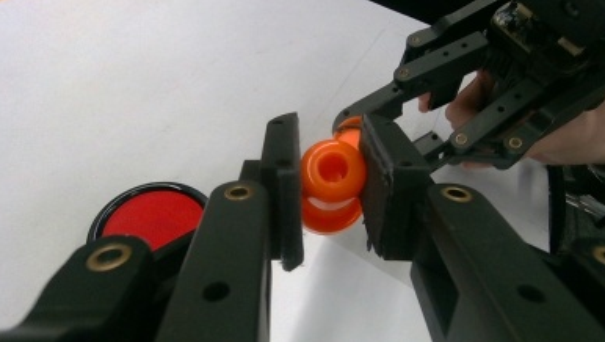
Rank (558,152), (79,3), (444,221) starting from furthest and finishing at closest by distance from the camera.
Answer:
(79,3) > (558,152) > (444,221)

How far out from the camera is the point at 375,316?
0.192 metres

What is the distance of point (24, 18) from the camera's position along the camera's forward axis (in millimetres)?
294

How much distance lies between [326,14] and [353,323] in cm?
34.0

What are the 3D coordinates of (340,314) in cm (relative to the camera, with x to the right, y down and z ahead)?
(2.2, 8.0, 18.9)

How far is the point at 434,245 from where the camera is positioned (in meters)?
0.076

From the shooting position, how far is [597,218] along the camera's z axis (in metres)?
1.294

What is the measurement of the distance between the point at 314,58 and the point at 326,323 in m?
0.248

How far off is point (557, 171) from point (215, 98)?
31.2 cm

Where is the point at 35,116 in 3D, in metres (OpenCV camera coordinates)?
(-0.183, -0.037, 0.233)

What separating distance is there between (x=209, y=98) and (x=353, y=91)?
0.130 meters

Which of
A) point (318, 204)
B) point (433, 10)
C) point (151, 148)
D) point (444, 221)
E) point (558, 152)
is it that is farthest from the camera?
point (433, 10)

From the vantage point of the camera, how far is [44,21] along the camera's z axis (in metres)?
0.296

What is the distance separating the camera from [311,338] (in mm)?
178

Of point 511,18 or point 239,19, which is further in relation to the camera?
point 239,19

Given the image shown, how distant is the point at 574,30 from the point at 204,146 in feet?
0.708

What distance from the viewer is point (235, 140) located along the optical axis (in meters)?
0.253

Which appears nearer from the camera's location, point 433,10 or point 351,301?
point 351,301

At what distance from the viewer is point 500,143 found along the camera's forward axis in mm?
152

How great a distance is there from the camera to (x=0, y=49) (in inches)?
10.45

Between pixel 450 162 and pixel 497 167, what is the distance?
0.022 metres

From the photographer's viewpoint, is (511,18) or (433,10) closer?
(511,18)

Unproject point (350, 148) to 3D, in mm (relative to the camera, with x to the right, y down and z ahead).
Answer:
(15, -7, 104)
